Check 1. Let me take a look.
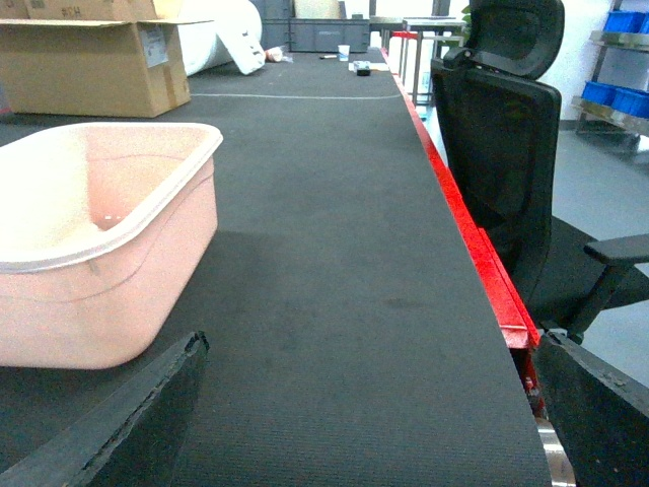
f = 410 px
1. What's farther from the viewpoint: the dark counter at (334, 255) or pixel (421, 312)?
The dark counter at (334, 255)
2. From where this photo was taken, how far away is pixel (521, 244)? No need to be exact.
987 millimetres
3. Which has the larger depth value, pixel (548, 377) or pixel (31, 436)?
Pixel (31, 436)
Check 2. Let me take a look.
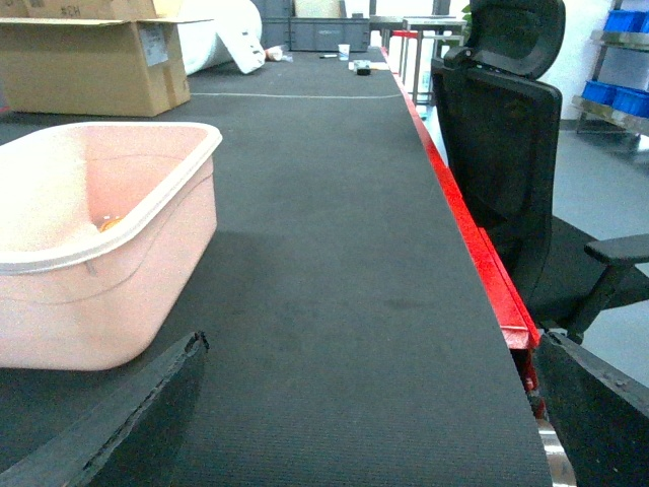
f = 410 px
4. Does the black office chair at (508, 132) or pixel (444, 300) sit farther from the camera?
The black office chair at (508, 132)
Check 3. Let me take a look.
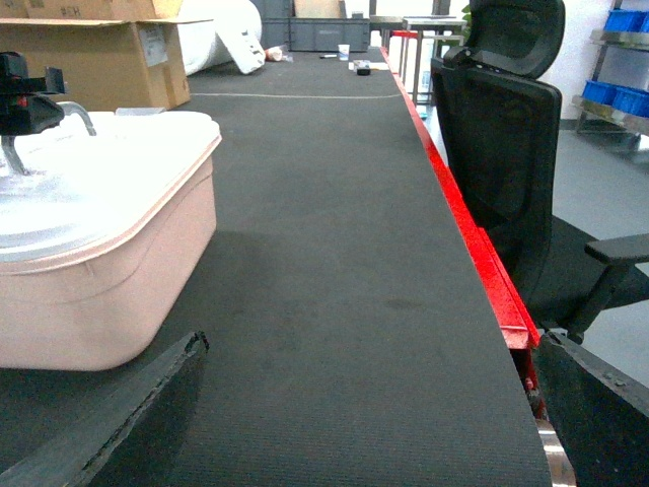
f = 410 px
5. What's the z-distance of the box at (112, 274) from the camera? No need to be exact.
304 millimetres
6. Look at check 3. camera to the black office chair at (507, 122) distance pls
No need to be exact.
858 millimetres
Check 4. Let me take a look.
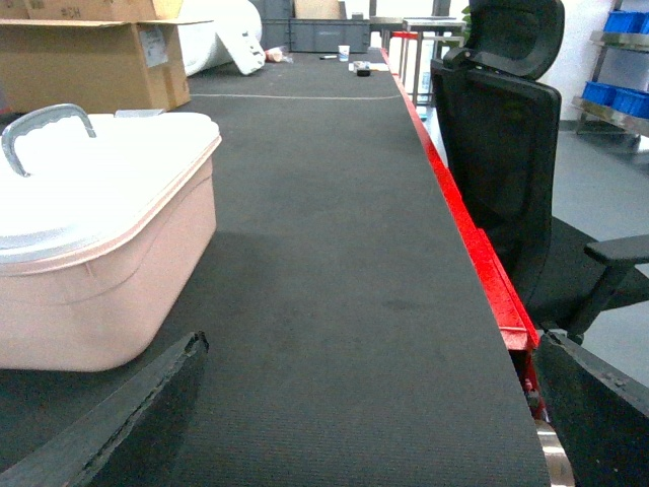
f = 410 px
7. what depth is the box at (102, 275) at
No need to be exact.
298 millimetres
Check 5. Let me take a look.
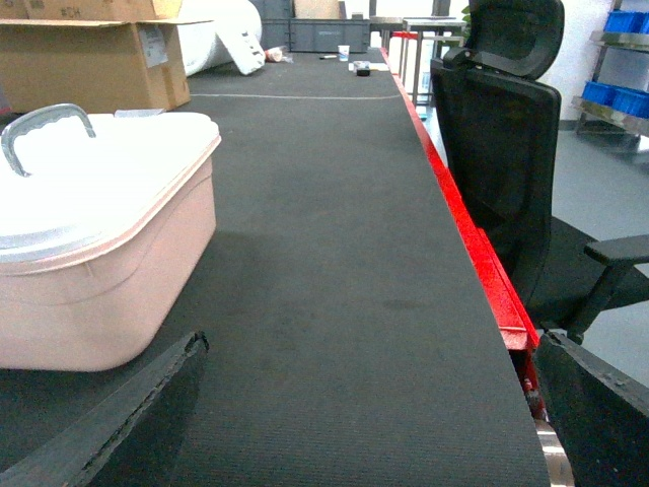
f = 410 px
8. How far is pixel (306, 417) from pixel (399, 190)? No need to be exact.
496 millimetres
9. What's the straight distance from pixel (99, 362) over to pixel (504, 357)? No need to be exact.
364 millimetres
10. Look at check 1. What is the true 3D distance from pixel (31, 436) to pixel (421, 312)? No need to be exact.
363 millimetres
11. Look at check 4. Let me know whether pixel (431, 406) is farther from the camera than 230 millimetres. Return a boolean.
True
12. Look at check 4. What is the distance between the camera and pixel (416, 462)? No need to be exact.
302 millimetres
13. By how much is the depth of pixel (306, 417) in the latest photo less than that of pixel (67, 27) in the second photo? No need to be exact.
725 millimetres
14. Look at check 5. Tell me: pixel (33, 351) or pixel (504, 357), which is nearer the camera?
Pixel (33, 351)
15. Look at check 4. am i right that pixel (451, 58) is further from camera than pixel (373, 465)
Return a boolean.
True
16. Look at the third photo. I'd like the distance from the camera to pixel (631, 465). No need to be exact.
72 millimetres
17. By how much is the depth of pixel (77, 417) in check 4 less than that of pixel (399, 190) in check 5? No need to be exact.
406 millimetres
